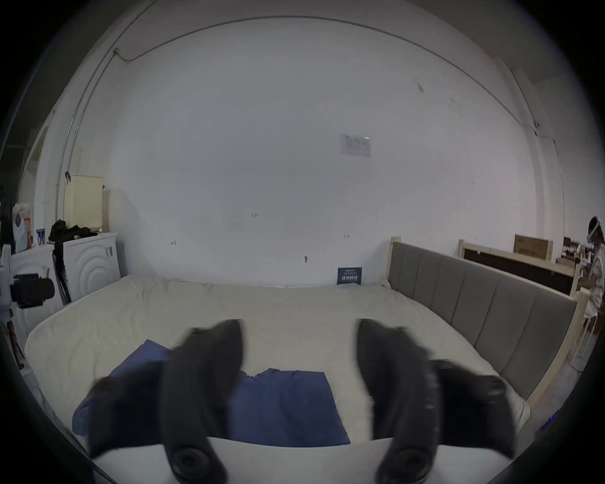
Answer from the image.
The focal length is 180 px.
* **lens-to-pixel (441, 224) distance (m):** 1.244
* **depth of pixel (422, 345) (m):** 0.494
* **pixel (373, 171) depth value (m):** 1.162
